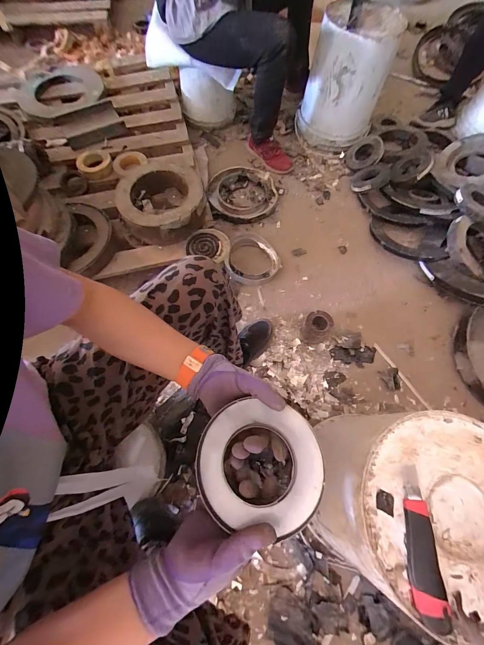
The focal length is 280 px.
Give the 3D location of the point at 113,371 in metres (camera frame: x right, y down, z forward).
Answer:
(-0.204, 0.077, 0.442)

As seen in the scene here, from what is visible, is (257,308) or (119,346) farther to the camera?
(257,308)

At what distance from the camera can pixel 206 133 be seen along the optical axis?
1.198 meters

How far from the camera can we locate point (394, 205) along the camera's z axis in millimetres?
1071

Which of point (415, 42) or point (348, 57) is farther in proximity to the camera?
point (415, 42)

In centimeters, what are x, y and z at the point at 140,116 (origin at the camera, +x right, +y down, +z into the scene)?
(-37.9, -76.8, 103.6)

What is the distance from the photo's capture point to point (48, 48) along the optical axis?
1.291 meters

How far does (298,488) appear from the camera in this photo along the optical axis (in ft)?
0.999

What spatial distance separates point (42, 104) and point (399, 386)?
5.383ft

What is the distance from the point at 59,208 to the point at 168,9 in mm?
703

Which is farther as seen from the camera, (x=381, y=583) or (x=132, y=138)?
(x=132, y=138)

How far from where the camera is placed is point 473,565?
0.377m

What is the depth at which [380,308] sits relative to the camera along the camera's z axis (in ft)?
3.182

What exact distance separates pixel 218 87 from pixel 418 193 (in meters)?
0.866

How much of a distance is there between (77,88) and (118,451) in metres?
1.288

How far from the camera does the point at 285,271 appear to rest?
1.009m

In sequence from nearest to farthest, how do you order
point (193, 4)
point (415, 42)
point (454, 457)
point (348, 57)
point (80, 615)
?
point (80, 615) < point (454, 457) < point (193, 4) < point (348, 57) < point (415, 42)

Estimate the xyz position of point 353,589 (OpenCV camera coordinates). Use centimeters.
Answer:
(26.4, 63.5, 66.0)

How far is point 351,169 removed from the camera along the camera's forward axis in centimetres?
117.6

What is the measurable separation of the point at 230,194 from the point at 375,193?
0.570 metres

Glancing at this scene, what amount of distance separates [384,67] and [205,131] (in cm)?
69.0

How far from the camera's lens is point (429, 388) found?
2.814 ft

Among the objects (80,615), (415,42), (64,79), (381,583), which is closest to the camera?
(80,615)
